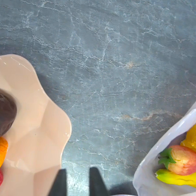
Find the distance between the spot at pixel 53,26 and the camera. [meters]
~0.253 m
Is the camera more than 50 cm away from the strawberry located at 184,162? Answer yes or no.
No
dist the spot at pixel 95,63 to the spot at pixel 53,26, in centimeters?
~10.0 cm
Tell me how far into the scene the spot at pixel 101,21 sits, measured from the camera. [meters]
~0.294 m
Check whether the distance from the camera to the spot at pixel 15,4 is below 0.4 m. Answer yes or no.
Yes
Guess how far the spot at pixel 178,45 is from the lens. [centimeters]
~38.2 cm
